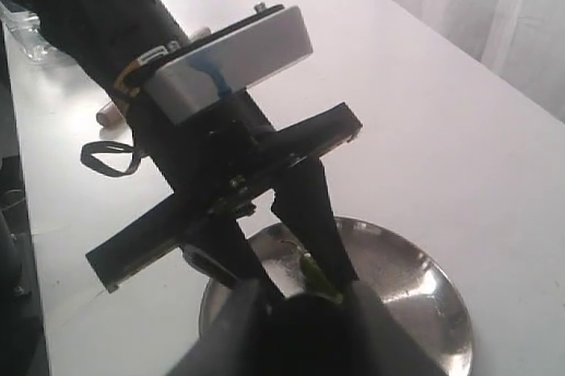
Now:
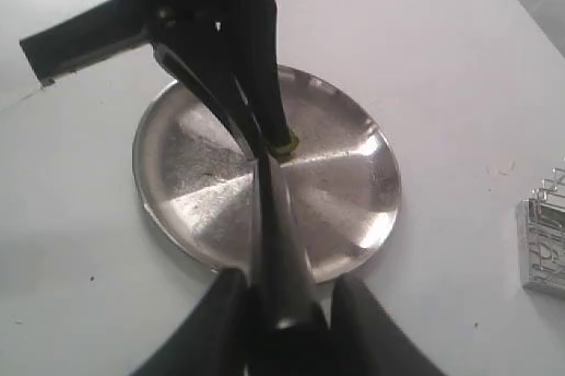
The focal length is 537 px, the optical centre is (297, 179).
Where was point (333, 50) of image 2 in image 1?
[373, 192]
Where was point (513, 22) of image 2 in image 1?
[542, 130]
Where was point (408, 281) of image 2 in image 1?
out of view
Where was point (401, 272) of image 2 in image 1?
out of view
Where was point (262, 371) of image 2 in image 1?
on the gripper
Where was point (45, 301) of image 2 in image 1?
out of view
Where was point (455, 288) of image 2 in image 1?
out of view
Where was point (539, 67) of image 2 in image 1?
out of view
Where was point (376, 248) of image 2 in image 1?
out of view
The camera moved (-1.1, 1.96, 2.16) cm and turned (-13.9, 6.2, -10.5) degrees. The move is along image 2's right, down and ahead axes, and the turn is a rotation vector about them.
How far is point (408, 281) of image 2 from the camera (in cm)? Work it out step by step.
Match in image 1: out of view, so can't triangulate
Depth by eye ≈ 49.5 cm
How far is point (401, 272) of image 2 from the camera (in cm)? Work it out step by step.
Match in image 1: out of view, so can't triangulate
Depth by eye ≈ 49.9 cm
